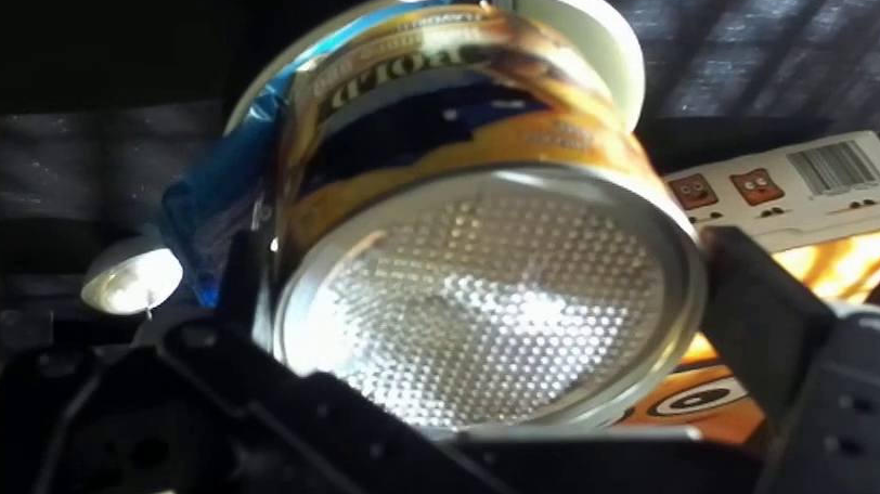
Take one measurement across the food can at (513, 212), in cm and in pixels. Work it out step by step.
Real span ≈ 7.4 cm
Opposite edges: (275, 212), (680, 212)
Span in the image = 680 − 275 = 405 px
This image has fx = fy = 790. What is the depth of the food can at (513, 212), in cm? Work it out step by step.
Distance = focal length × real span ÷ span in the image = 790 × 7.4 ÷ 405 = 14.4 cm
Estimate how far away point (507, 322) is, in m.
0.156
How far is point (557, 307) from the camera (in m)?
0.154
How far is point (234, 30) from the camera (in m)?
0.253
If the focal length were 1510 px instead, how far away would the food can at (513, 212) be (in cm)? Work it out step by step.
Distance = focal length × real span ÷ span in the image = 1510 × 7.4 ÷ 405 = 27.6 cm
